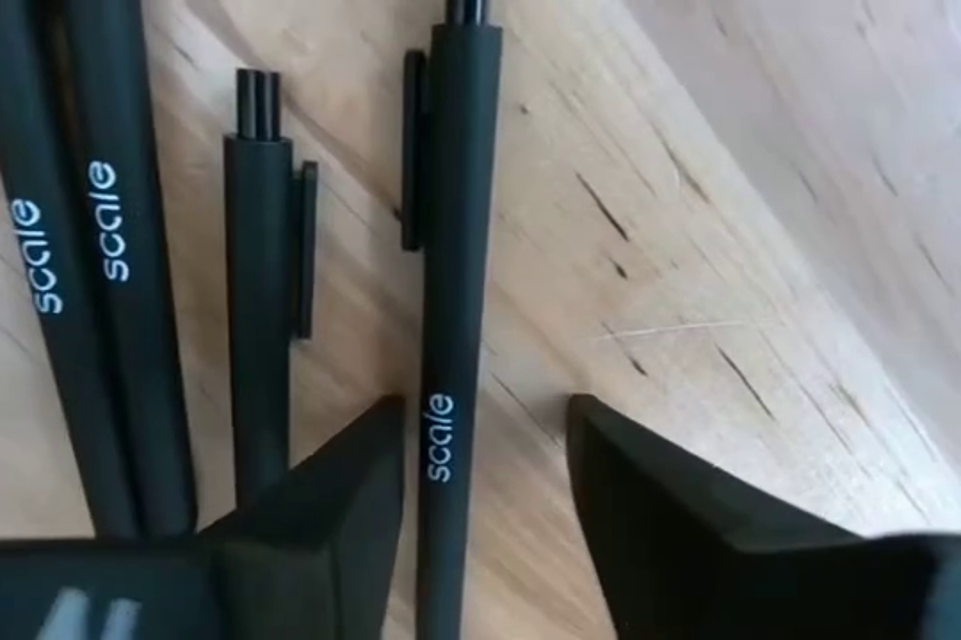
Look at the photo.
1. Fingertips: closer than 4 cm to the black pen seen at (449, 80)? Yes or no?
no
